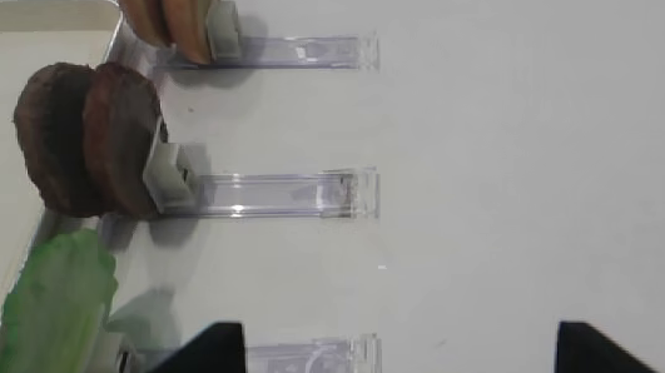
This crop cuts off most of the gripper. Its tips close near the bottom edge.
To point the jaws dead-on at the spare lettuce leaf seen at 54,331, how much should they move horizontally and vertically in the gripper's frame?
Left by 0.149 m, down by 0.069 m
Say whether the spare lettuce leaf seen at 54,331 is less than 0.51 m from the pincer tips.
Yep
